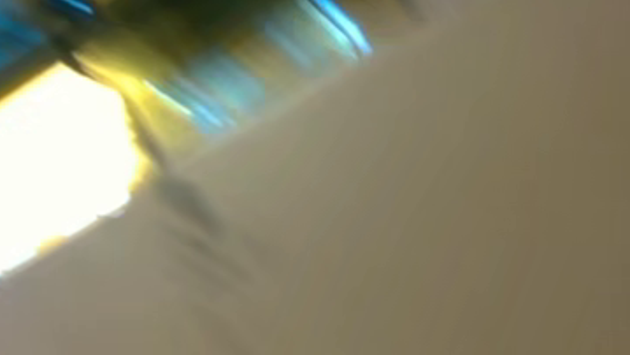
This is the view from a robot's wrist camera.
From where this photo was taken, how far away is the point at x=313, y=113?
61 centimetres.
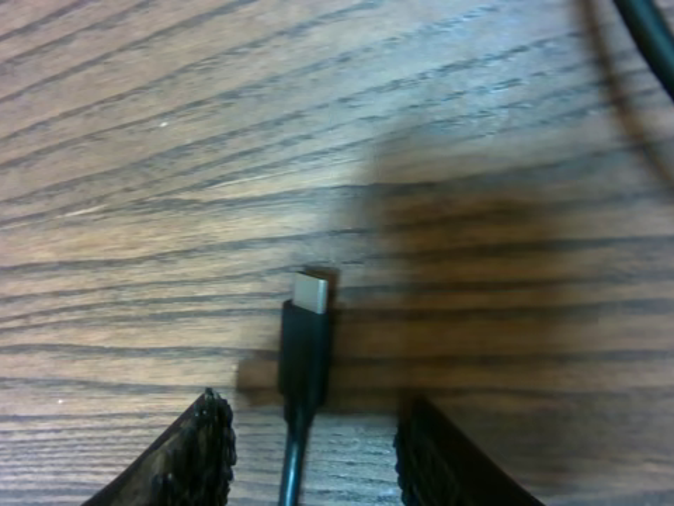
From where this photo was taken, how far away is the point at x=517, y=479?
10 centimetres.
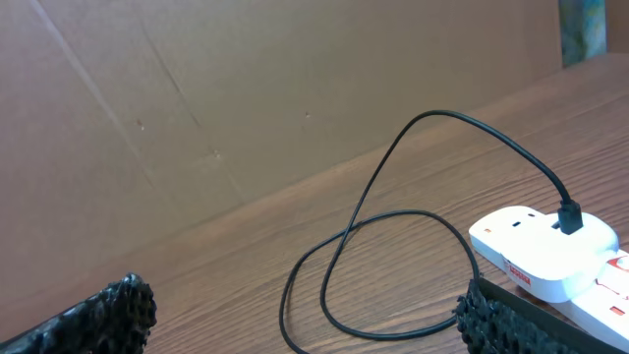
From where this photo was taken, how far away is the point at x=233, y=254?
51 centimetres.
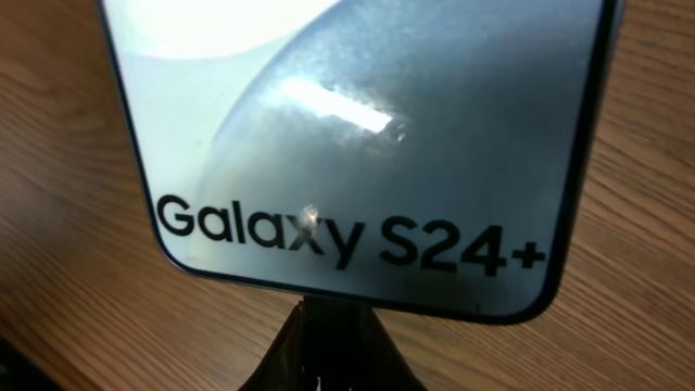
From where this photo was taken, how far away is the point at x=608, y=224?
21 centimetres.
